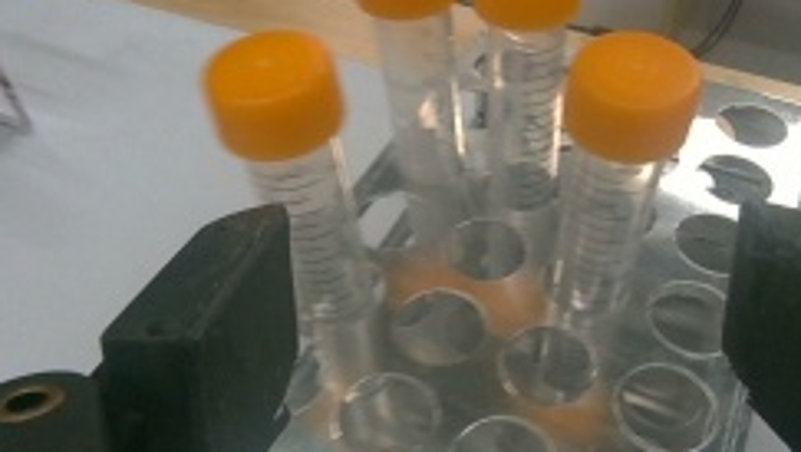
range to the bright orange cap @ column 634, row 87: 109 millimetres
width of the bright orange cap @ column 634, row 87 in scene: 20 millimetres
